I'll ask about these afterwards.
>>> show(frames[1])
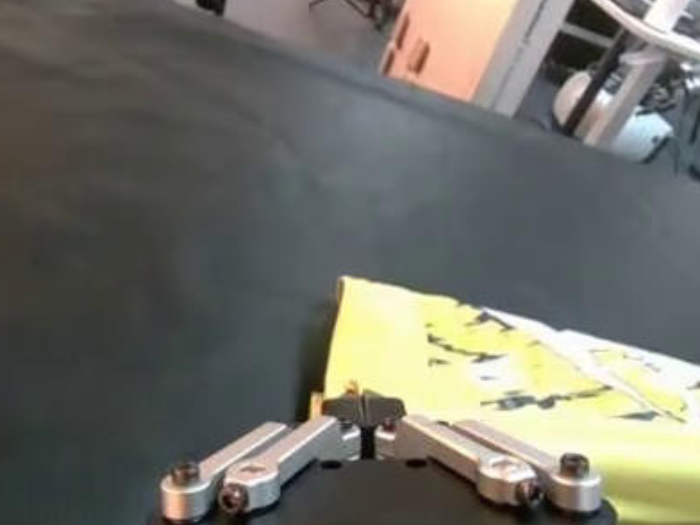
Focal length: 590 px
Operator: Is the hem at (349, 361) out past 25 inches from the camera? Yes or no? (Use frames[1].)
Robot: No.
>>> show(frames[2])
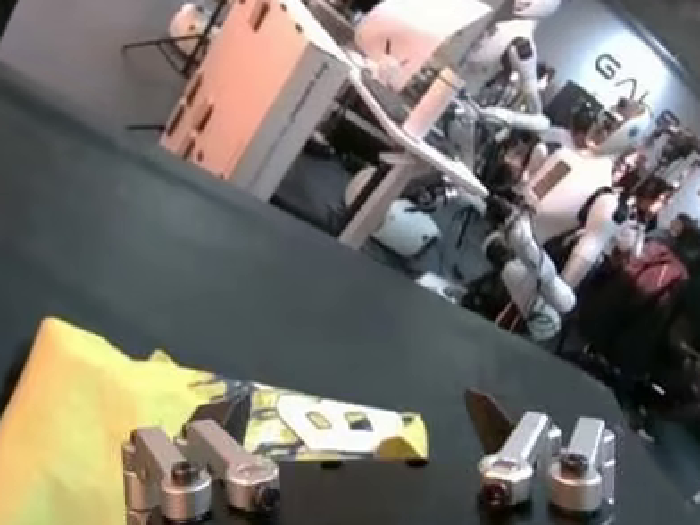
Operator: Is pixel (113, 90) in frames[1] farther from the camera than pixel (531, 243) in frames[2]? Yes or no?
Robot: No.
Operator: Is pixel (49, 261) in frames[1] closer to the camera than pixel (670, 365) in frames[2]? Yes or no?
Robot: Yes.
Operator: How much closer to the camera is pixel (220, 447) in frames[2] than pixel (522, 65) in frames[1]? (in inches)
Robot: 41.8 inches.
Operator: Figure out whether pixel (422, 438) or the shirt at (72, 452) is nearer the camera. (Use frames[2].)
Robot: The shirt at (72, 452).
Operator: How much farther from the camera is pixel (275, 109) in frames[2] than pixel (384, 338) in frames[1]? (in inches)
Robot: 37.3 inches.
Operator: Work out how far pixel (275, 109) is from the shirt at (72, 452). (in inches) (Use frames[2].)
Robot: 41.9 inches.
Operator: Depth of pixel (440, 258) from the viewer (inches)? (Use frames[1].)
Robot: 15.6 inches.
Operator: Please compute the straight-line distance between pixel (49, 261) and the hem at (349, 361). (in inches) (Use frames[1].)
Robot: 6.0 inches.
